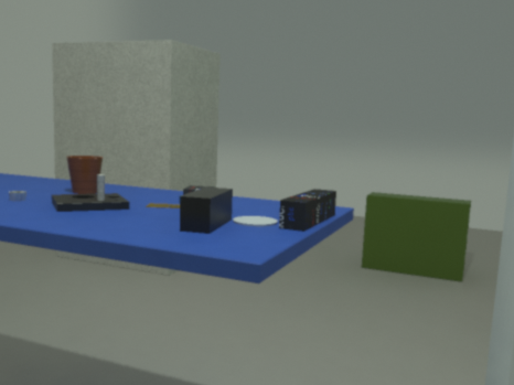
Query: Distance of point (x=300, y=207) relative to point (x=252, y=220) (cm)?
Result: 12 cm
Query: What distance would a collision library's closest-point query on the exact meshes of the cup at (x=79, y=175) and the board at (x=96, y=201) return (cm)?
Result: 11 cm
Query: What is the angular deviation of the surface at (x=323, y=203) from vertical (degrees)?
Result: 1 deg
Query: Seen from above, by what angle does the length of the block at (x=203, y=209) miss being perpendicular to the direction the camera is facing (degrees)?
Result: 77 deg
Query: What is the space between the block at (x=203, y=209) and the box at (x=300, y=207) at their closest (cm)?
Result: 10 cm
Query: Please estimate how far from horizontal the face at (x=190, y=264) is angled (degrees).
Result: 90 deg
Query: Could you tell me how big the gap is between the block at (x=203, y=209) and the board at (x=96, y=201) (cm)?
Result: 18 cm
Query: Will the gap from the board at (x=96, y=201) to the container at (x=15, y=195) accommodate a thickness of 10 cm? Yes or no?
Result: No
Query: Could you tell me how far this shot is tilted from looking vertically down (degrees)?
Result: 82 deg
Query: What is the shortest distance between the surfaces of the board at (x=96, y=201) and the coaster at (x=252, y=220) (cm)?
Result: 24 cm
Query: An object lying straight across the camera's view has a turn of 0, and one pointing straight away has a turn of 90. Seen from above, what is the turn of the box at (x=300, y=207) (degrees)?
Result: 66 deg
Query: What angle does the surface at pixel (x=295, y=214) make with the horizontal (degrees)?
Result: 90 deg
